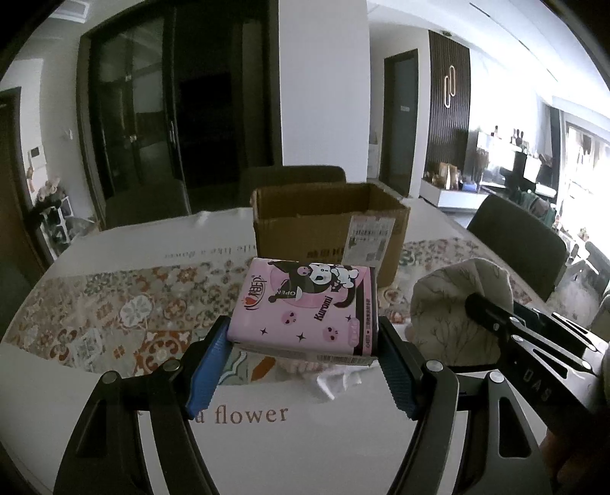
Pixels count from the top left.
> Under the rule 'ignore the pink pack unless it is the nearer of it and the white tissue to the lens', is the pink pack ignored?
No.
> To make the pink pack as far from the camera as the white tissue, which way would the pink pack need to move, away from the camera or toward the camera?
Away from the camera.
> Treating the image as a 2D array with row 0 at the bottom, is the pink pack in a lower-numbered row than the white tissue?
No.
